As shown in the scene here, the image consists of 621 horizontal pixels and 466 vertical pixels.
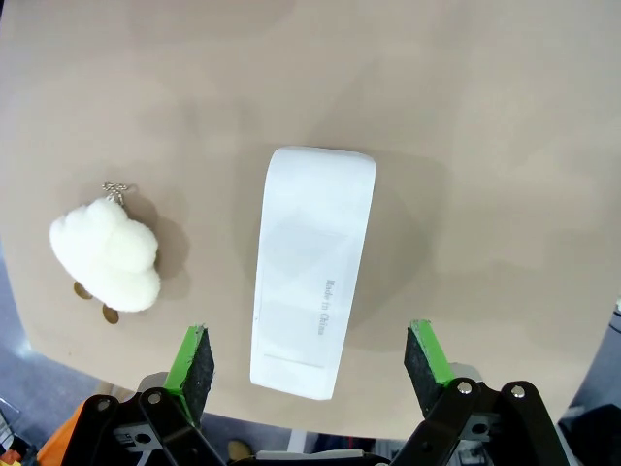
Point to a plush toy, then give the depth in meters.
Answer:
(108, 254), 0.214 meters

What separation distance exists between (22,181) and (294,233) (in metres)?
0.285

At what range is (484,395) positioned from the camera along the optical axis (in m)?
0.092

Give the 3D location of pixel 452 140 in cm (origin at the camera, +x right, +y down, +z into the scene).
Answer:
(8.8, -6.0, 19.9)

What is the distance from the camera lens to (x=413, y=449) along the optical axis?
70 millimetres

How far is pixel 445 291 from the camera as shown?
227 millimetres

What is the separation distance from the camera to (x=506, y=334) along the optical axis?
0.230 metres

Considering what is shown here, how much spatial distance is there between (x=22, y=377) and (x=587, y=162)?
9.447ft

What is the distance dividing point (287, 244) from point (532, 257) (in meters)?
0.174

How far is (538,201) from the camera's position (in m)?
0.200

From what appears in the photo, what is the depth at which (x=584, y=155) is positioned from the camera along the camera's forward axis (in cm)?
18.5

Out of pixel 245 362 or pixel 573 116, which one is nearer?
pixel 573 116

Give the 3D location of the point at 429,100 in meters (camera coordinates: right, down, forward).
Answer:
(0.072, -0.083, 0.194)

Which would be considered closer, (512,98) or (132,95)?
(512,98)

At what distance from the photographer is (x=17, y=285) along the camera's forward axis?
288mm

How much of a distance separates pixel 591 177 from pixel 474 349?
155mm

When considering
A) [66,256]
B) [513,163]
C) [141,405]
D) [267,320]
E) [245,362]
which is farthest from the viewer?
[245,362]

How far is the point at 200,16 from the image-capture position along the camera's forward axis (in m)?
0.193
